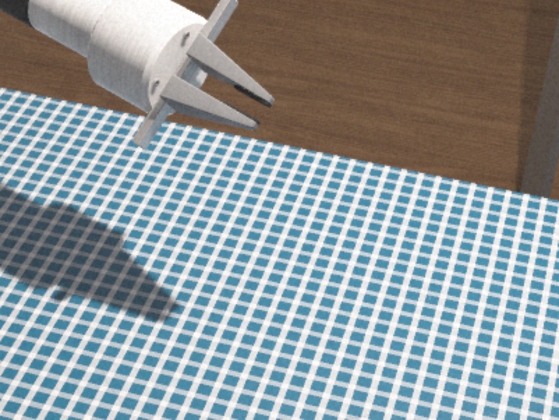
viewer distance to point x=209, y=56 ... 0.82 m
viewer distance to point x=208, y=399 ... 0.83 m
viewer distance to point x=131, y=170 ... 1.01 m
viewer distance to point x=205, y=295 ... 0.90 m
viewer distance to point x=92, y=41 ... 0.83 m
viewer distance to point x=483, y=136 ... 2.40 m
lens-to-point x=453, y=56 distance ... 2.61 m
